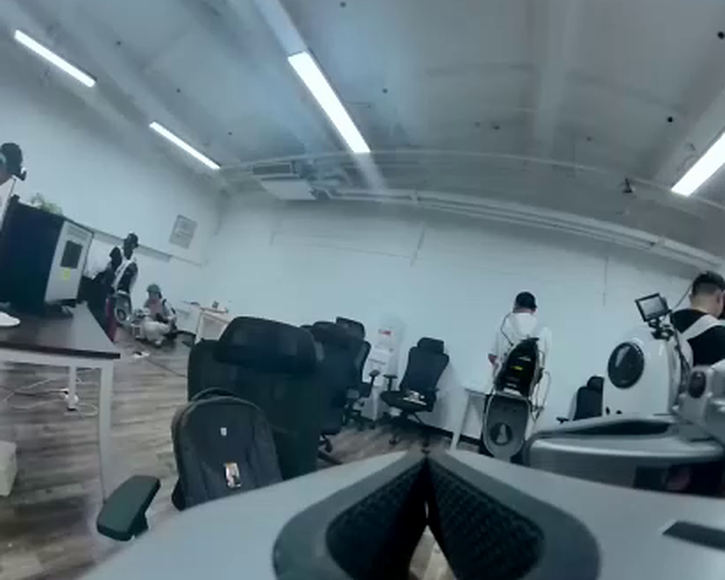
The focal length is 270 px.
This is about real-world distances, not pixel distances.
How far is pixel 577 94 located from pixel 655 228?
2.027m

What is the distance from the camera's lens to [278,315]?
4.178 meters

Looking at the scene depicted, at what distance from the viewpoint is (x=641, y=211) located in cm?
221.1

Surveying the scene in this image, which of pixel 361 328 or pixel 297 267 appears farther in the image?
pixel 297 267

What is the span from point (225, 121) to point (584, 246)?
5410 mm

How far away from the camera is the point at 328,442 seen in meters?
2.132

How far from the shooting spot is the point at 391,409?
305.8cm

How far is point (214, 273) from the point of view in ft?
16.947

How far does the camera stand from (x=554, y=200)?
2804 millimetres

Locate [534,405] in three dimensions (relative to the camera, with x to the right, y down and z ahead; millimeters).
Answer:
(1458, 1002, 1842)

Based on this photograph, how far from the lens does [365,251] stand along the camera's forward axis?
12.608ft

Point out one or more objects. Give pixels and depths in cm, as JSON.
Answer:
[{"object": "backpack", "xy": [223, 450], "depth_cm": 67.6}]

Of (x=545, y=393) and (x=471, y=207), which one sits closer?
(x=545, y=393)

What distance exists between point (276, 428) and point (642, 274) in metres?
4.031

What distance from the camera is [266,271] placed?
4.560 meters

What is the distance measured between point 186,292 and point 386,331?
14.446ft

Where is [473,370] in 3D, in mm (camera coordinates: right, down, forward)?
(1257, 933, 2793)
